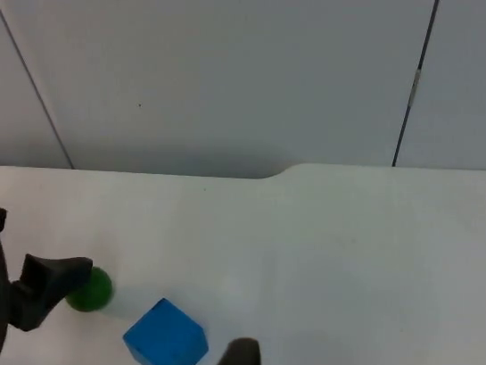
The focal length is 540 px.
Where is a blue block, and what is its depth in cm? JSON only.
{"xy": [165, 341], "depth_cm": 46.9}
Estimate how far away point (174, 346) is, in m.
0.466
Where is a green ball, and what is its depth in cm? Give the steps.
Position in the image: (95, 294)
Opposite edges: (77, 310), (108, 276)
Apparent size = √((108 − 77)² + (310 − 276)²) = 46 px
Real size ≈ 4.2 cm
Distance = focal length × real size ÷ apparent size = 540 × 4.2 ÷ 46 = 49.3 cm
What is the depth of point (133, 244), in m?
0.598
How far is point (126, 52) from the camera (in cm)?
54.3
